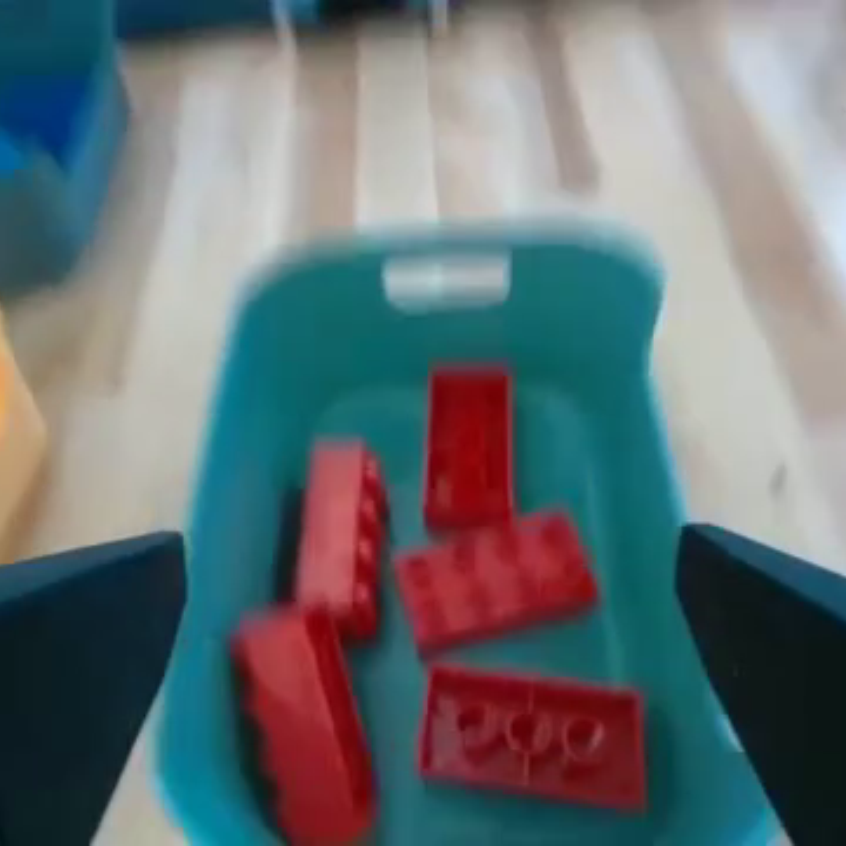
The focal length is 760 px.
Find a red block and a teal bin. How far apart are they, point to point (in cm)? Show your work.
Red block: pixel (532, 736), depth: about 22.9 cm
Teal bin: pixel (544, 304), depth: about 28.8 cm
Gap across the image: about 14.1 cm
Depth gap = 28.8 - 22.9 = 5.9 cm
Straight-line distance = sqrt(gap across the image^2 + depth gap^2) = sqrt(14.1^2 + 5.9^2) = 15.3 cm
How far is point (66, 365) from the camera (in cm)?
37.3
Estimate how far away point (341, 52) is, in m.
0.512
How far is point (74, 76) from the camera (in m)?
0.484
